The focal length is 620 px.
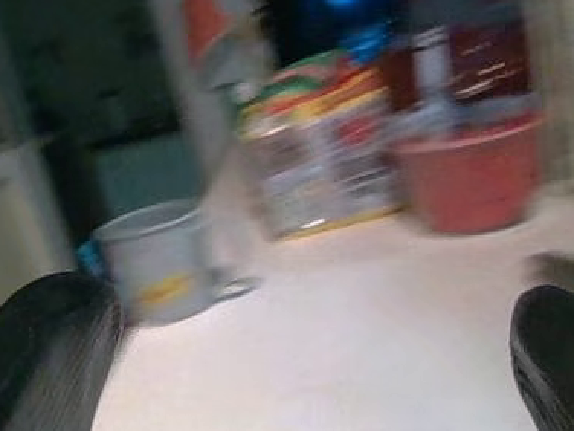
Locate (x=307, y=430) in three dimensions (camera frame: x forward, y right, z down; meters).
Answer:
(0.306, 0.010, 0.107)

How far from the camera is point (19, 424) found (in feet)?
0.207

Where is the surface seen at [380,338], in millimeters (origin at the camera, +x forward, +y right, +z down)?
(384, 58, 76)

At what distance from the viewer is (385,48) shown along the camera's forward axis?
656mm

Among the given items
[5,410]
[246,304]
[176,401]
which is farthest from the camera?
[246,304]

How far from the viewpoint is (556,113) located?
0.550 meters

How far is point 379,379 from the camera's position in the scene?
0.338 metres

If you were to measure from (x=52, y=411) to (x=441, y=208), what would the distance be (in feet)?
1.577

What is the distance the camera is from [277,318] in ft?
1.468

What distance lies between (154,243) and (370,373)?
202 millimetres

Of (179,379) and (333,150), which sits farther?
(333,150)

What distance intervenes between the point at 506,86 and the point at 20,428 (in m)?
0.583

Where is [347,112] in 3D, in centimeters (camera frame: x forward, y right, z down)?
(59.7, 5.7, -9.7)

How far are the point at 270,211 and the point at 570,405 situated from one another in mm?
535

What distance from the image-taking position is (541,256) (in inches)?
16.90

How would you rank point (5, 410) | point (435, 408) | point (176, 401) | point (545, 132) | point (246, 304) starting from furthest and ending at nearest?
point (545, 132), point (246, 304), point (176, 401), point (435, 408), point (5, 410)

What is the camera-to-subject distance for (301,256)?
0.568 metres

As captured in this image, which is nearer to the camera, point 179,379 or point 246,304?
point 179,379

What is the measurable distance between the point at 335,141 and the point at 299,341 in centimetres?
25.0

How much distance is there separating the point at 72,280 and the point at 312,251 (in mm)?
485

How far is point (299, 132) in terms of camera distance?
0.596m

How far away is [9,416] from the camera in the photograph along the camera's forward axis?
6.2cm

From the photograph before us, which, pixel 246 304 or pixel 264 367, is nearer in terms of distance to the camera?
pixel 264 367
